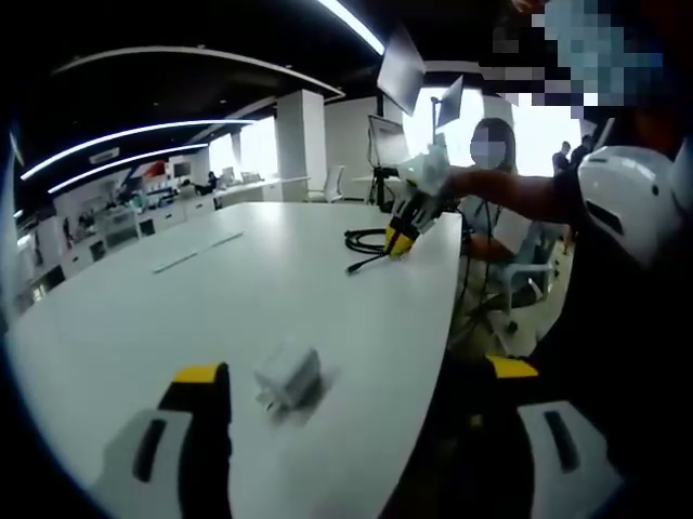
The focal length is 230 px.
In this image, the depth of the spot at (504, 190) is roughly 33.3 centimetres.
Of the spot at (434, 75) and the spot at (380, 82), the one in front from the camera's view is the spot at (380, 82).
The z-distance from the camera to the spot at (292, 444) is 12.1 centimetres.
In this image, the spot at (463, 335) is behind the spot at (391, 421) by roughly 98.2 centimetres.
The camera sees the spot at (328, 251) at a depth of 46.1 centimetres.
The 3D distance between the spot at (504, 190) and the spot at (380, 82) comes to 61.3 centimetres.
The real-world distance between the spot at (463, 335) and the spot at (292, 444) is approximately 124.1 centimetres.
